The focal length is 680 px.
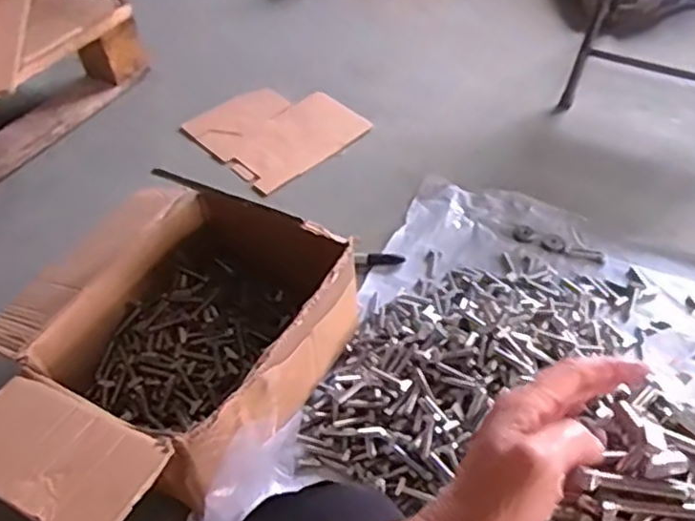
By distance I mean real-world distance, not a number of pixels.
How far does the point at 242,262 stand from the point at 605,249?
21.78 inches

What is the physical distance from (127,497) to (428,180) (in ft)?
2.45

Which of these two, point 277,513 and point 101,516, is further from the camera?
point 101,516

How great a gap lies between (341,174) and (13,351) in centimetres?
62.8

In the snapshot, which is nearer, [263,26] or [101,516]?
[101,516]

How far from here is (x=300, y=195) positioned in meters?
1.16

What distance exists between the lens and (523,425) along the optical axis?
0.33 metres

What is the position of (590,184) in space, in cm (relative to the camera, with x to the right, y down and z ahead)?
(40.4, -12.5, 115.6)

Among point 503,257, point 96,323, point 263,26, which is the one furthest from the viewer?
point 263,26

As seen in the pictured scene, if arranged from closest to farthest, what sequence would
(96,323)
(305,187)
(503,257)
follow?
(96,323)
(503,257)
(305,187)

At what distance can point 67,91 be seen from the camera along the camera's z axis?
1.32 metres

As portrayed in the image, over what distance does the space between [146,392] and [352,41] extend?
0.93m

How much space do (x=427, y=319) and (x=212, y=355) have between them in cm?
29.4

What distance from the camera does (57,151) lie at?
122.6cm

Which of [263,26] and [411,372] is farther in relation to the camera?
[263,26]

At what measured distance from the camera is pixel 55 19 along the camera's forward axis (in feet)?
3.98

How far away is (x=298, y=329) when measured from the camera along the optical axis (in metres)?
0.75

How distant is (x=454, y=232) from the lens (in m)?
1.09

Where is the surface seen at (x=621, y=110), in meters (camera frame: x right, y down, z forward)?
(0.486, -0.266, 1.247)

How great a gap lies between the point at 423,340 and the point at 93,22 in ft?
2.88

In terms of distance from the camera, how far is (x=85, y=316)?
31.65 inches

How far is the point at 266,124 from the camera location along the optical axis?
1.28 meters

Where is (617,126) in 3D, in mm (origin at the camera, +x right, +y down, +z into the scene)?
(475, -235, 1232)
